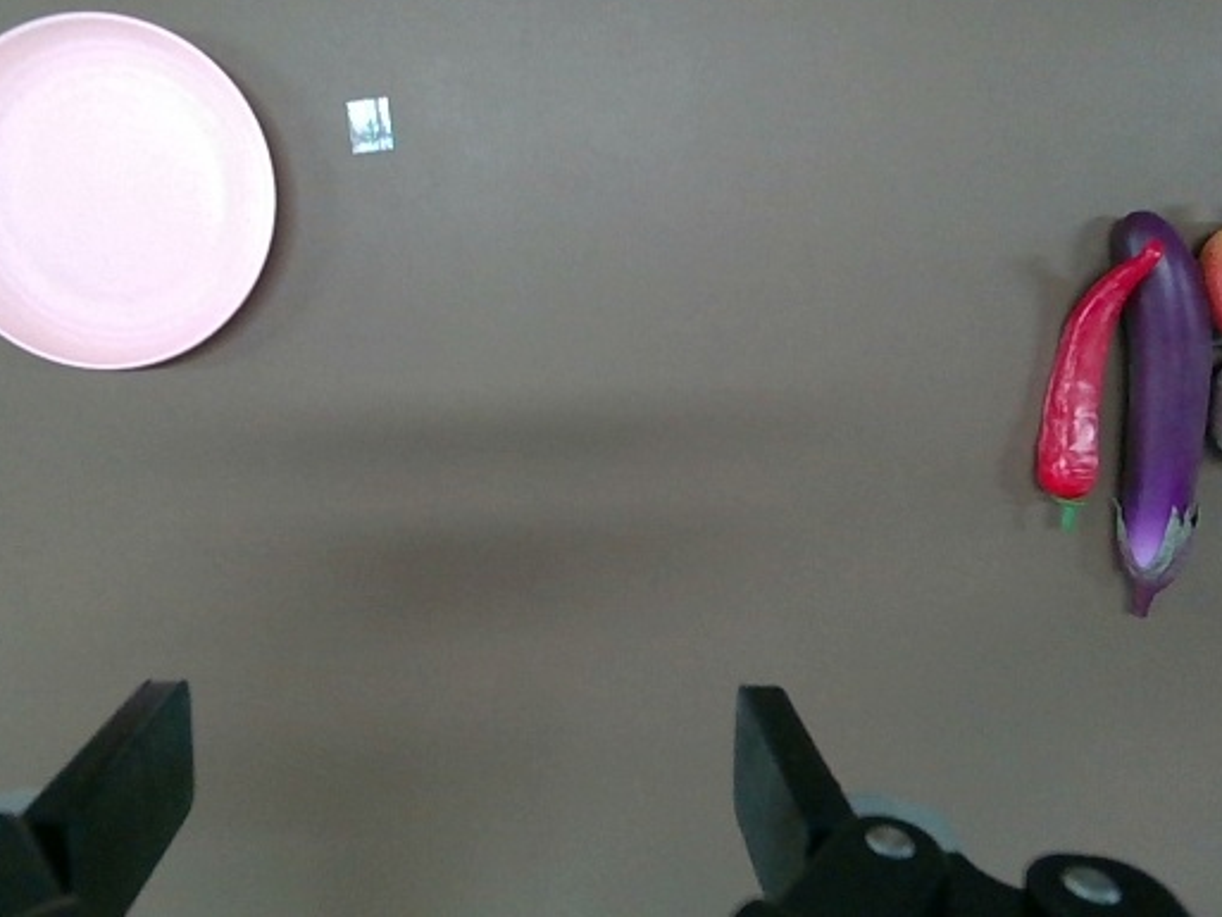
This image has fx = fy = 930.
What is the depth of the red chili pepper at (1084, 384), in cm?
54.8
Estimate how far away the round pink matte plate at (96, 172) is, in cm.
52.5
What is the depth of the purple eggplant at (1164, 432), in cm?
56.0
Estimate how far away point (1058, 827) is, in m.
0.606
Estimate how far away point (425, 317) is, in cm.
55.4
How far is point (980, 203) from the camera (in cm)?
55.3
